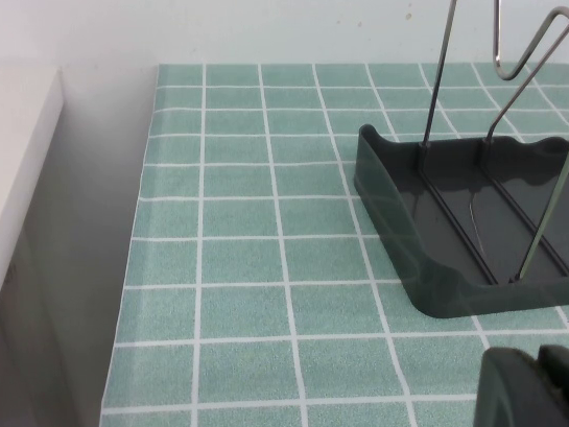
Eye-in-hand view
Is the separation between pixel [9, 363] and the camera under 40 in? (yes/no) yes
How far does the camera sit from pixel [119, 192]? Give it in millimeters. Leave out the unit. 697
